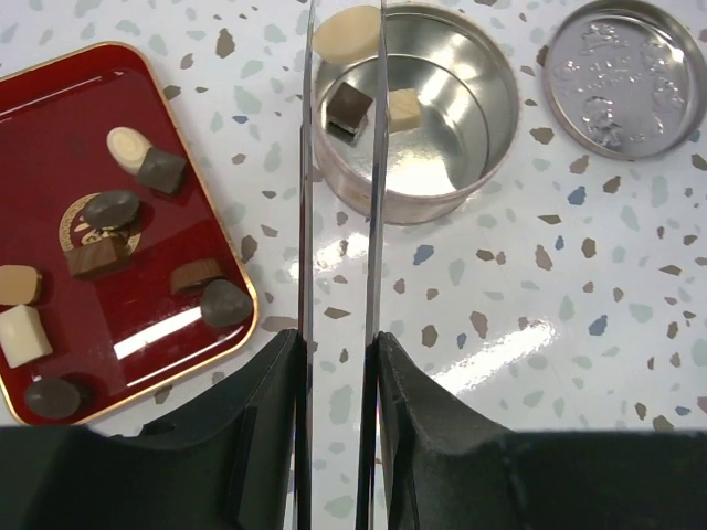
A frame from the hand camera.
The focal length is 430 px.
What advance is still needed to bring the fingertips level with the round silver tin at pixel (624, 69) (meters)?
About 0.280 meters, forward only.
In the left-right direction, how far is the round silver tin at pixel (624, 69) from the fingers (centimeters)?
Approximately 23.1 centimeters to the right.
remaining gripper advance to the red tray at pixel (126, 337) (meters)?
That'd be 0.082 meters.
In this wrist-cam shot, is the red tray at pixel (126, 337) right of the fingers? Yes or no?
no
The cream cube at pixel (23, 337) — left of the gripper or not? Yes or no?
yes
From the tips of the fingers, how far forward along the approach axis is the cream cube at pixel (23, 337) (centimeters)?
7.0 centimeters ahead.
